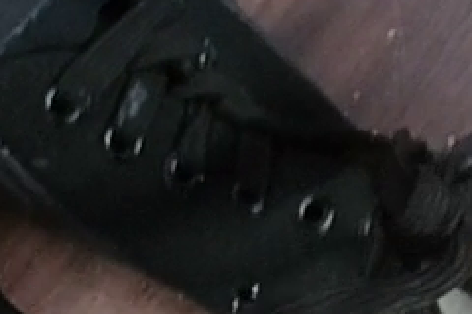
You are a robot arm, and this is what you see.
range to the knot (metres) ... 0.15
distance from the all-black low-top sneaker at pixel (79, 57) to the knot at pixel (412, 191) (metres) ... 0.08
